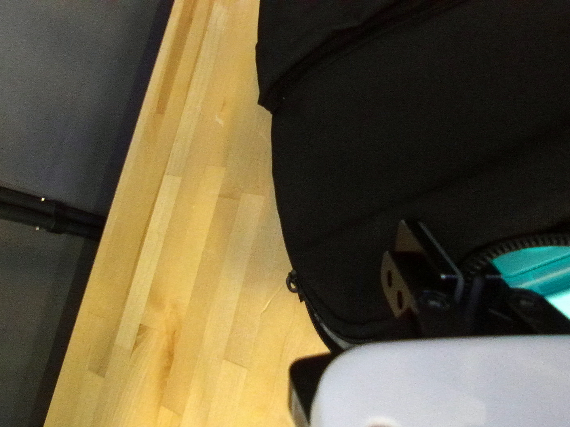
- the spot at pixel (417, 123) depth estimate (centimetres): 20
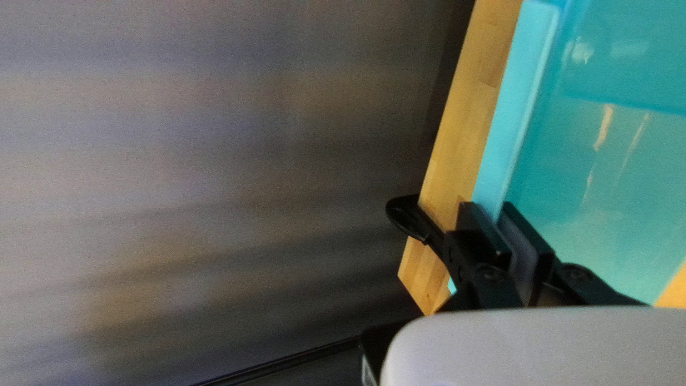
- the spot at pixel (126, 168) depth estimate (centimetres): 52
